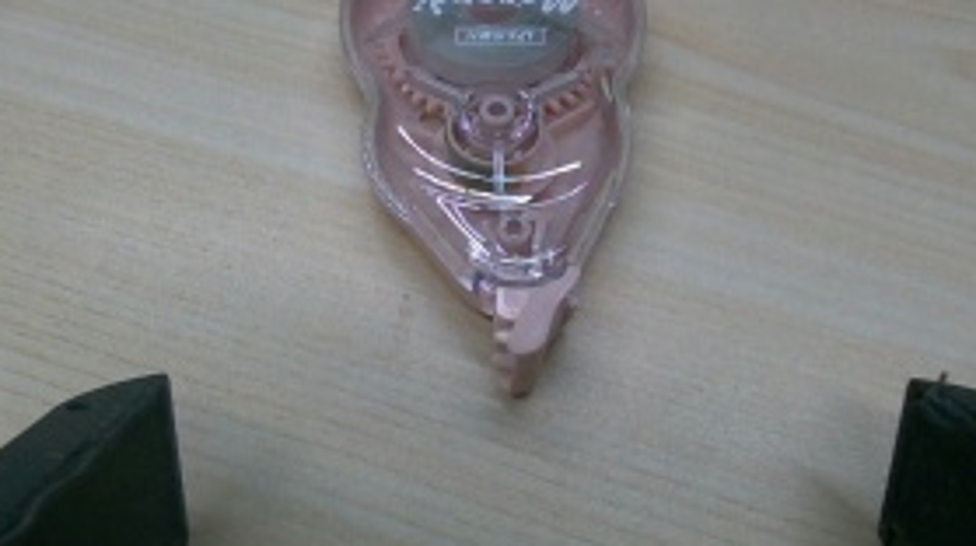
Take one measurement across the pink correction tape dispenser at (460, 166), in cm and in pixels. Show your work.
Actual size ~ 4.0 cm
Edge pixels: (365, 166), (624, 166)
Apparent size = 624 - 365 = 259 px
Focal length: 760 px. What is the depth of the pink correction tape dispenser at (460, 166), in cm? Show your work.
Depth = focal length * actual size / apparent size = 760 * 4.0 / 259 = 11.7 cm
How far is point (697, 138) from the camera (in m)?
0.13
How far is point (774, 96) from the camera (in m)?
0.14
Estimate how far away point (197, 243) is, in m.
0.12
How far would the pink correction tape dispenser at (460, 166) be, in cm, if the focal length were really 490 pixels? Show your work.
Depth = focal length * actual size / apparent size = 490 * 4.0 / 259 = 7.6 cm
